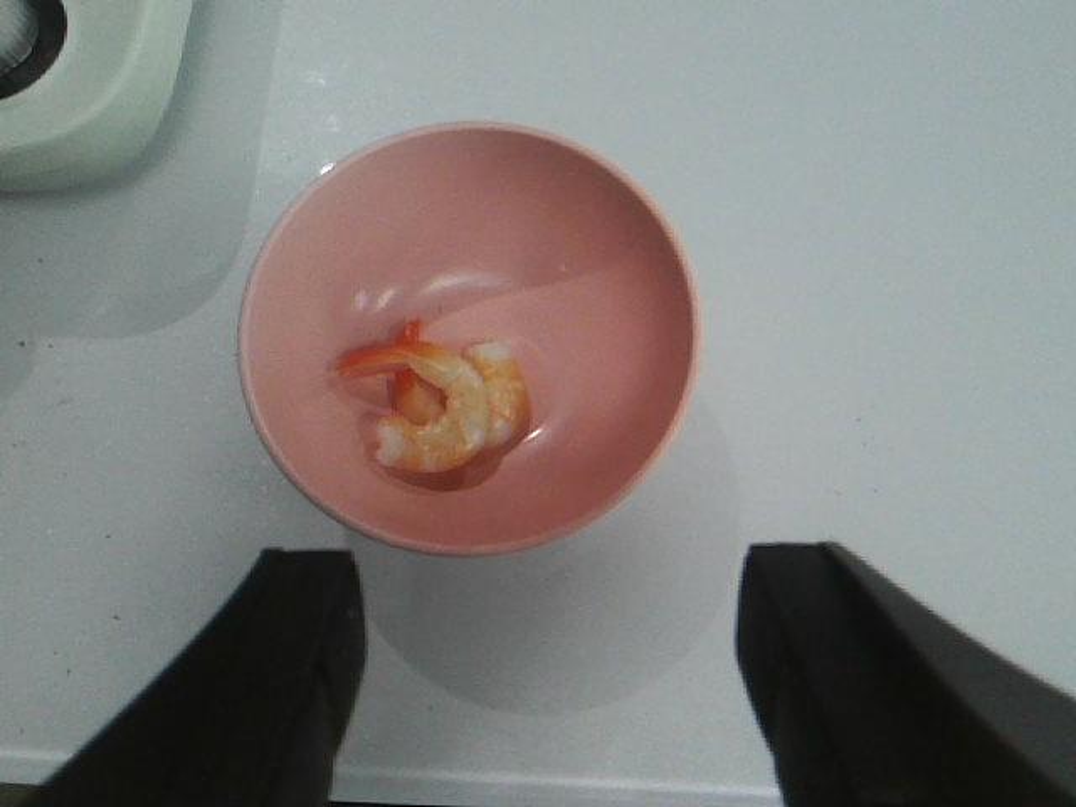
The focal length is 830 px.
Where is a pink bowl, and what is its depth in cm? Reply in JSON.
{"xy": [488, 231], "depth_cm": 29.4}
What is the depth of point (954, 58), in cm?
34.4
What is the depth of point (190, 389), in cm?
30.2
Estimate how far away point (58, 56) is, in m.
0.270
